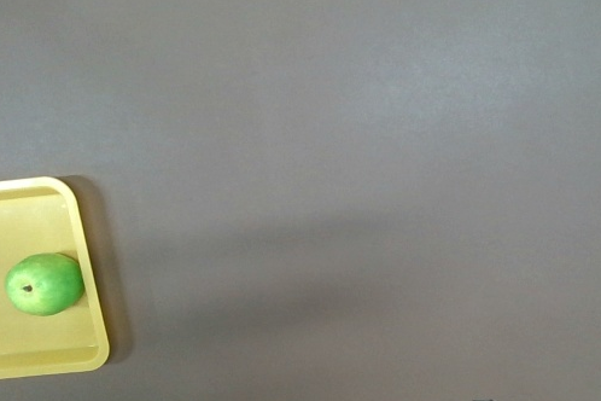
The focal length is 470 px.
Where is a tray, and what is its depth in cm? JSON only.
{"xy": [39, 360], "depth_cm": 64.3}
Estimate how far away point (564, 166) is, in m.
0.579
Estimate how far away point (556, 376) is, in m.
0.637
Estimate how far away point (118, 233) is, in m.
0.619
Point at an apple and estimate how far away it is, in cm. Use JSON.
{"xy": [45, 285], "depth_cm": 56.2}
